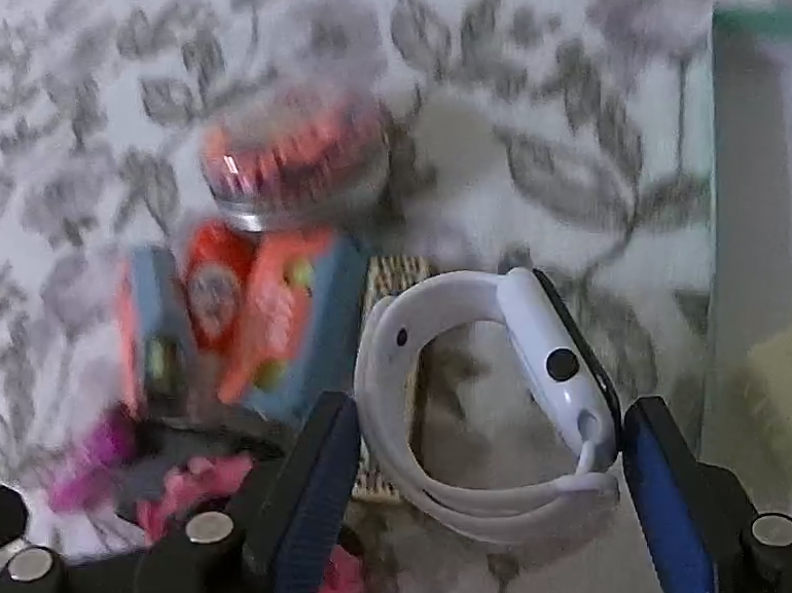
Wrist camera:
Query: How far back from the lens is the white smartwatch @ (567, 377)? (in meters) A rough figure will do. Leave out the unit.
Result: 0.11
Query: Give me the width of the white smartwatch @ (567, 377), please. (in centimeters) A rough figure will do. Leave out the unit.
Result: 5
